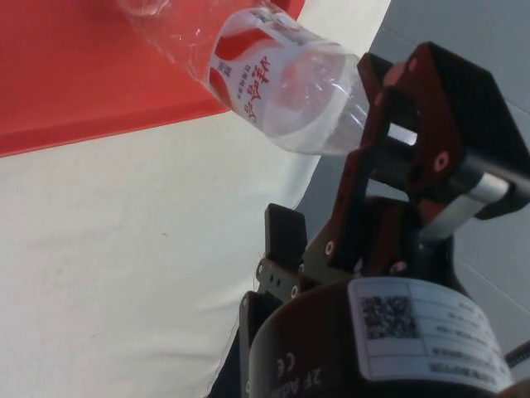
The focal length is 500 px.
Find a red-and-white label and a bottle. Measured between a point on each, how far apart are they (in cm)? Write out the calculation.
Red-and-white label: at (260, 41), depth: about 27.2 cm
Bottle: at (290, 80), depth: about 26.3 cm
Gap across the image: about 2.8 cm
Depth gap = 27.2 - 26.3 = 0.9 cm
Total distance = sqrt(gap across the image^2 + depth gap^2) = sqrt(2.8^2 + 0.9^2) = 2.9 cm
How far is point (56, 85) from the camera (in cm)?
36.0
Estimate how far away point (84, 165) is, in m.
0.431
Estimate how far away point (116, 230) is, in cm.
52.2
